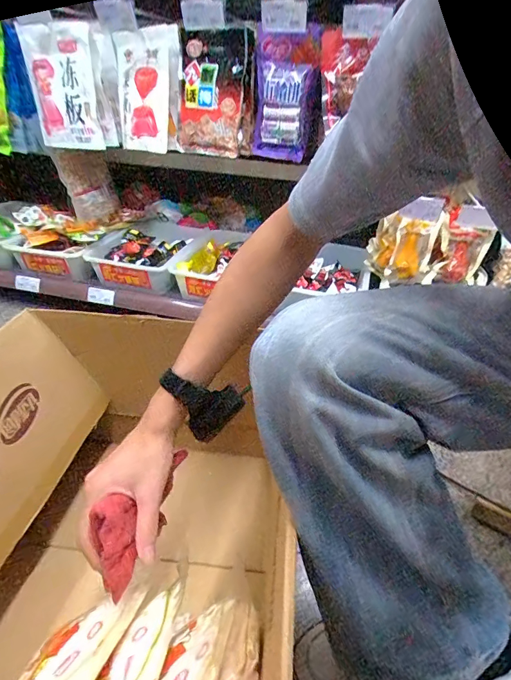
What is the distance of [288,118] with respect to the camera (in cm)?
75.2

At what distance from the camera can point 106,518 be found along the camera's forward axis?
363mm

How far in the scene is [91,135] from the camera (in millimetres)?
888

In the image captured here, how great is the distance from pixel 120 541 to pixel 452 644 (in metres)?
0.346

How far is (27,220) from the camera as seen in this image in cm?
109.0

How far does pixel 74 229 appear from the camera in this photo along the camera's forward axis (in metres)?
1.069

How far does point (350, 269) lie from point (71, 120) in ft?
2.444

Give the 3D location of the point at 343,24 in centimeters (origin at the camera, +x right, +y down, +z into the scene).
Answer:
(14.3, -51.2, 62.8)

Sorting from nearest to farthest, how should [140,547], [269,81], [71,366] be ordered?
[140,547]
[71,366]
[269,81]

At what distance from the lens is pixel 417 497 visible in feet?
1.078

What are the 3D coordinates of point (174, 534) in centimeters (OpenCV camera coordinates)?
(-12.7, 30.6, 60.9)

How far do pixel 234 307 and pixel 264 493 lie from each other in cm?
43.8

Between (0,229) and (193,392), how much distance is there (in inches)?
41.71

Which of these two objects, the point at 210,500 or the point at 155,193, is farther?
the point at 155,193

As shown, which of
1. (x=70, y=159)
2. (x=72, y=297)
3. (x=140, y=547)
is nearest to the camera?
(x=140, y=547)

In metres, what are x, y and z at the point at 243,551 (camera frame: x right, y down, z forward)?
(-0.019, 0.334, 0.612)

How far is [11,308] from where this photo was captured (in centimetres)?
115.4

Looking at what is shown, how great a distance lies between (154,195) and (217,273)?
1.042 ft

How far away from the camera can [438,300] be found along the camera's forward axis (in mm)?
351

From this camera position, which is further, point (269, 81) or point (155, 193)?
point (155, 193)

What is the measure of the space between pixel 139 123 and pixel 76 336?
20.04 inches

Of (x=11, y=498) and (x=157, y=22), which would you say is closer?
(x=11, y=498)

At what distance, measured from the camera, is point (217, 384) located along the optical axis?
0.442m
